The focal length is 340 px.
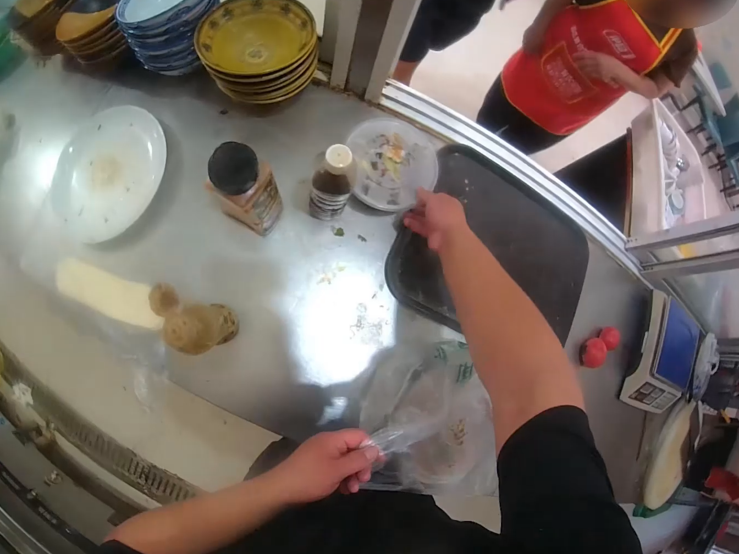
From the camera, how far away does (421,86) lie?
1.347 metres

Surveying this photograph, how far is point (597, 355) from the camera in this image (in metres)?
0.639

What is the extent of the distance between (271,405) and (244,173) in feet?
1.299

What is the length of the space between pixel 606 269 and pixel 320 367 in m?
0.732

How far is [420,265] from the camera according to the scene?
623 mm

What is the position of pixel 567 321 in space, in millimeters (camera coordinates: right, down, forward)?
(452, 104, 667)

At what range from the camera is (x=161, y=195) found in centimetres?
51.1

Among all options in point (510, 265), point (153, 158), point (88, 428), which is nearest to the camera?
point (153, 158)

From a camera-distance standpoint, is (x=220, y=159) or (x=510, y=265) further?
(x=510, y=265)

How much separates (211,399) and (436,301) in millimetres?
445

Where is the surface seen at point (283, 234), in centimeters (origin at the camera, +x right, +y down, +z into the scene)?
(-15.0, -7.3, 57.3)

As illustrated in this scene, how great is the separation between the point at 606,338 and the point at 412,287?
0.533m

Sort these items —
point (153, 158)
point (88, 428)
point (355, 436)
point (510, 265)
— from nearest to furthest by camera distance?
point (355, 436) < point (153, 158) < point (510, 265) < point (88, 428)

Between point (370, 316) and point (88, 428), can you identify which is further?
point (88, 428)

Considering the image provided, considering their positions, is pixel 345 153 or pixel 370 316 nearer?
pixel 345 153

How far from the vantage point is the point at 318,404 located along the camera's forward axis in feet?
1.867

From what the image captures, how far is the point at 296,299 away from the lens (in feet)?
1.875

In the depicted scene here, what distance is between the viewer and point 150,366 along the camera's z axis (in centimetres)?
48.5

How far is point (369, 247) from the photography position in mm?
610

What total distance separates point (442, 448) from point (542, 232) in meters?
0.476

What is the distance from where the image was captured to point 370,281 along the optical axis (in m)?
0.603

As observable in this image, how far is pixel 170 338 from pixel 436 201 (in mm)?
411

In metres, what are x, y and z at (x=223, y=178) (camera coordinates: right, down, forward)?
(-0.173, -0.118, 0.365)
